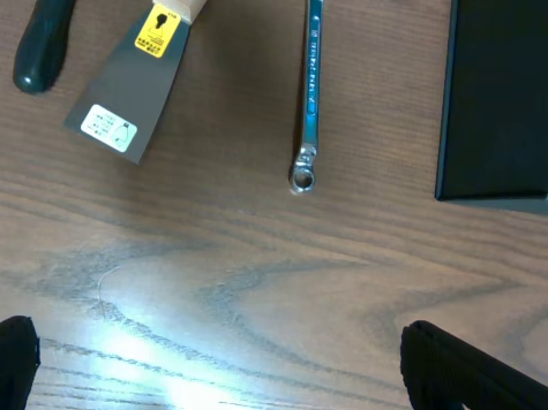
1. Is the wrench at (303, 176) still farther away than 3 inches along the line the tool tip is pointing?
Yes
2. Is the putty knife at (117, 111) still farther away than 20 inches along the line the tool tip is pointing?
No
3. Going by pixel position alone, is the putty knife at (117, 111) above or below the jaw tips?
Above
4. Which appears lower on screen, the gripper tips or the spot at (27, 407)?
The spot at (27, 407)
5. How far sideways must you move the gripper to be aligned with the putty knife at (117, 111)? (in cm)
Left by 6.3 centimeters
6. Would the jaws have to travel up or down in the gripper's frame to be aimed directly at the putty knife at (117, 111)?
Up
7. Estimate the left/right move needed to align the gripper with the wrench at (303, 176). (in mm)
Right by 54 millimeters
